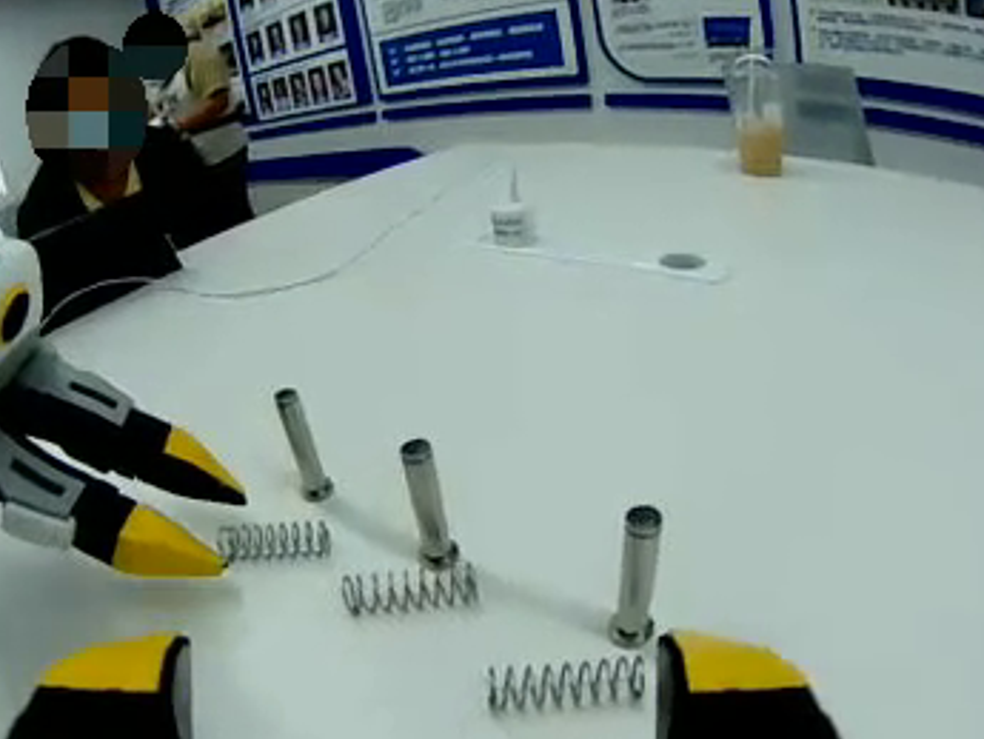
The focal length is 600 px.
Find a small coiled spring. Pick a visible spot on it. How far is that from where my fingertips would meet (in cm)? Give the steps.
Where the fingertips would meet: at (444, 634), depth: about 12.5 cm
Small coiled spring: at (369, 594), depth: about 22.9 cm
Forward = object depth - fingertip depth = 22.9 - 12.5 = 10.4 cm
Right of the fingertips: about -2.7 cm
Down from the fingertips: about 3.3 cm
Total distance = sqrt(forward^2 + right^2 + down^2) = sqrt(10.4^2 + (-2.7)^2 + 3.3^2) = 11.2 cm
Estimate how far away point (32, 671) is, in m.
0.199
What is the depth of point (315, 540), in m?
0.262
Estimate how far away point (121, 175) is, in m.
0.856
